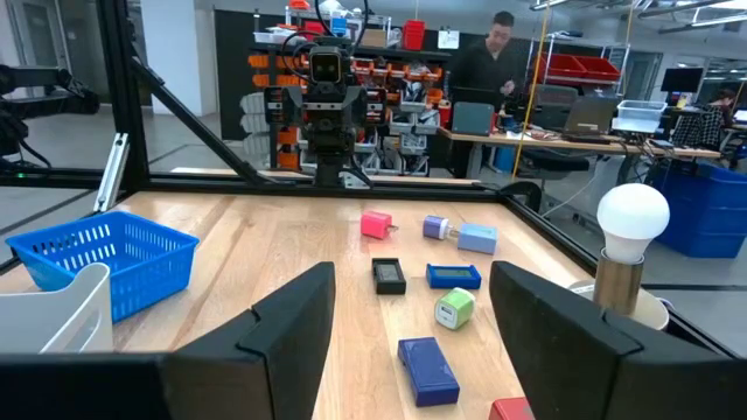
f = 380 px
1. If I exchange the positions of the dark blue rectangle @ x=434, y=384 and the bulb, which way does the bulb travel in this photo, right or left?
left
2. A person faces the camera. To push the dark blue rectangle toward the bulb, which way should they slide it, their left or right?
left
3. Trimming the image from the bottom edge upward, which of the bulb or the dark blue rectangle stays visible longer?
the bulb
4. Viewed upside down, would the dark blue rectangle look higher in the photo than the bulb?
yes
